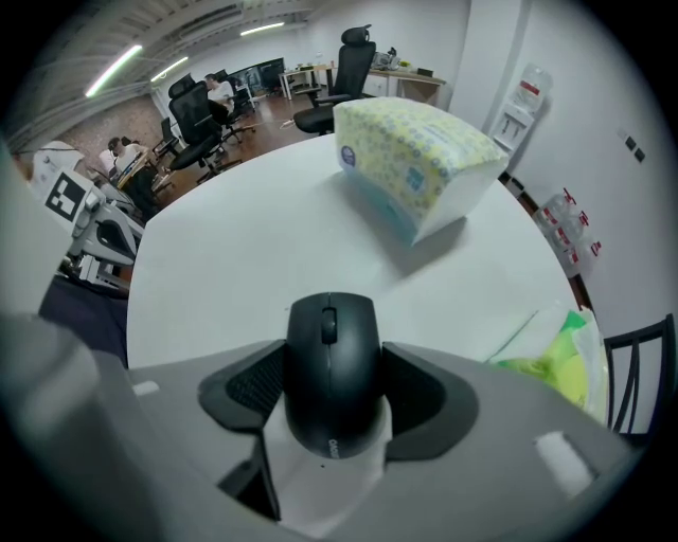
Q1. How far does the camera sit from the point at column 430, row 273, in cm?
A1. The camera is 12.5 cm from the point at column 430, row 273.

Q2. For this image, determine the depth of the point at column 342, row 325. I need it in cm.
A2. About 9.9 cm from the camera.

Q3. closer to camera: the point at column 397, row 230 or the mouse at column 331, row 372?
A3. That's the mouse at column 331, row 372.

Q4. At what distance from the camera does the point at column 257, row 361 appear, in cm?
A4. It's about 7.3 cm away.

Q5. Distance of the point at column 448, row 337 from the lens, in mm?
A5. 103 mm or so.

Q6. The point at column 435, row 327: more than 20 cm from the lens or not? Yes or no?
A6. No.

